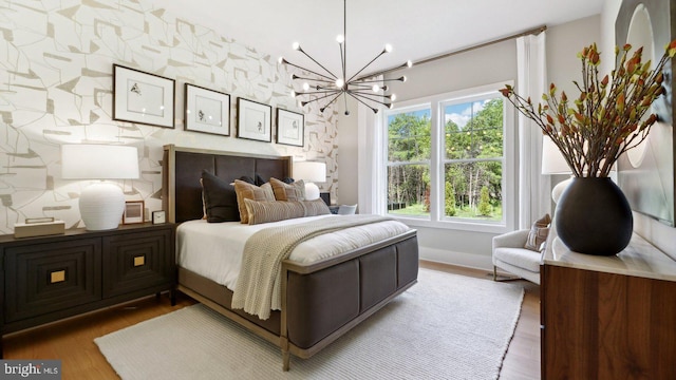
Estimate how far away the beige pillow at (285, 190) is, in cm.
305.3
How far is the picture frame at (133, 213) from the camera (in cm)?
265.4
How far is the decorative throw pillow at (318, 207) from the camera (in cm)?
305.3
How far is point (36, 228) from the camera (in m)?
1.989
